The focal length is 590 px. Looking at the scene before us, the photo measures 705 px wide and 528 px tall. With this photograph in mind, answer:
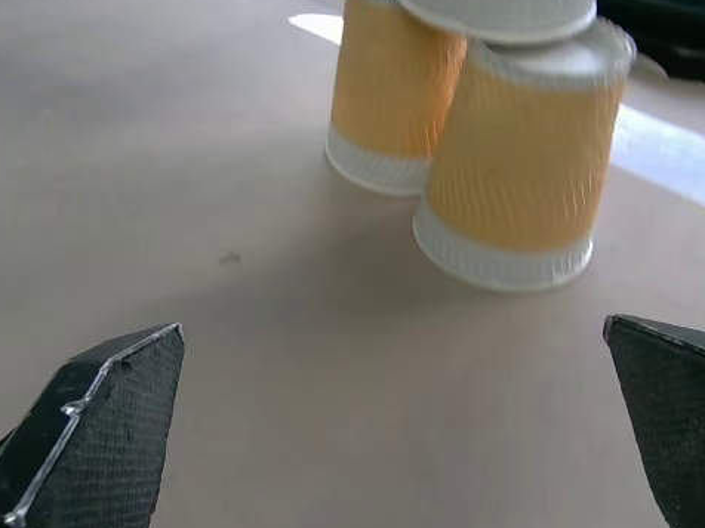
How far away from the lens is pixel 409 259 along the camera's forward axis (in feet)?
0.77

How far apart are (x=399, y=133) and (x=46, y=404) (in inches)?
7.74

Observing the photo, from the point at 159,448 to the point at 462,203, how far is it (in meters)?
0.15

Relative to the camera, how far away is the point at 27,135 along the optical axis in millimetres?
292

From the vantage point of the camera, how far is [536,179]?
0.19 metres

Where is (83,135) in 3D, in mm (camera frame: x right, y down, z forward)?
(-136, -65, 293)

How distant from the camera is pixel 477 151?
200 mm

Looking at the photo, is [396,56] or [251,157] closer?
[396,56]

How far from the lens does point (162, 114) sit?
0.31 metres

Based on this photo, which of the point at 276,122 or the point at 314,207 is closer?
the point at 314,207

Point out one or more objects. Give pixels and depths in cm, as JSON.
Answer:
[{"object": "pyramid", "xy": [498, 111], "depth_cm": 18.8}, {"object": "dark bag", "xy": [696, 2], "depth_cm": 36.2}]

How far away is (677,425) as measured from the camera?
0.264 feet

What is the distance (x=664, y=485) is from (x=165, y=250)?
196 mm

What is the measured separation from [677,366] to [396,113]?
17.6 cm

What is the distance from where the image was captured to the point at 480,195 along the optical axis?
0.677 feet

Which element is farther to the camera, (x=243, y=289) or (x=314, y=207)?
(x=314, y=207)

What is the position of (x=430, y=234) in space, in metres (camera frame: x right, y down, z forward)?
(0.031, -0.012, 0.234)

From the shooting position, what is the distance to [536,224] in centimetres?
20.2
